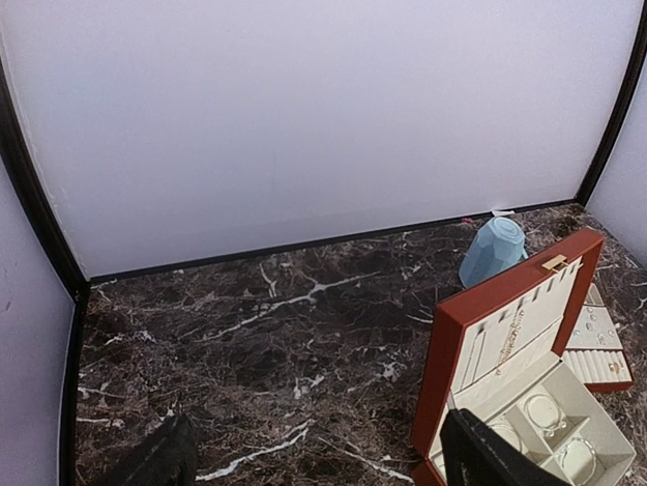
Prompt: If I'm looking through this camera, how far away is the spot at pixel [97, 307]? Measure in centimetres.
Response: Around 44.7 centimetres

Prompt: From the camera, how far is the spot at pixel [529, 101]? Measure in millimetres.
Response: Around 560 millimetres

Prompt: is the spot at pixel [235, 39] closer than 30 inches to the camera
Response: Yes

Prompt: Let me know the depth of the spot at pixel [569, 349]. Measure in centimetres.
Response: Around 41.6 centimetres

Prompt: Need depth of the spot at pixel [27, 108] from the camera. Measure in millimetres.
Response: Around 317 millimetres

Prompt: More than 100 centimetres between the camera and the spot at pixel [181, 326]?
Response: No

